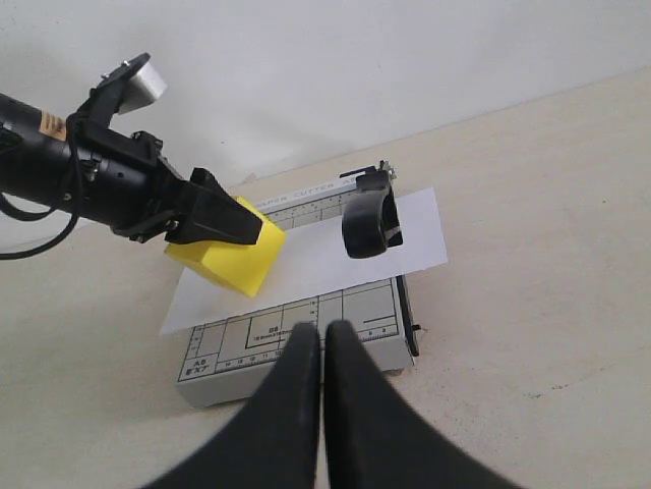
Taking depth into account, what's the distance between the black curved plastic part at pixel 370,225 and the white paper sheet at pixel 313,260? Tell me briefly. About 9.0 inches.
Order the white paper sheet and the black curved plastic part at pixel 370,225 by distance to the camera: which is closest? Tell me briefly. The black curved plastic part.
